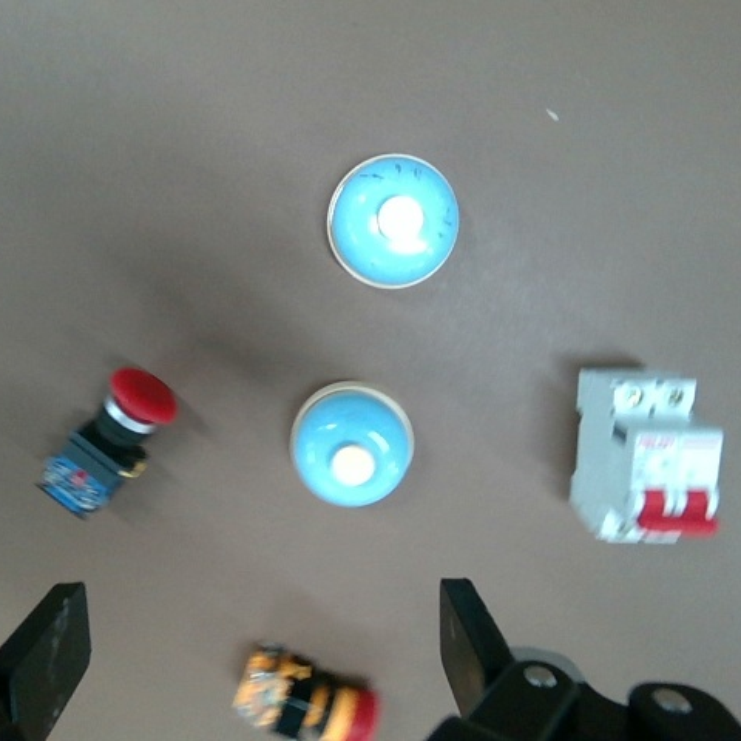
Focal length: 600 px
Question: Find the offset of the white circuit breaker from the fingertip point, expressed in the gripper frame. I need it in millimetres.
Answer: It's 157 mm right, 1 mm up and 88 mm forward.

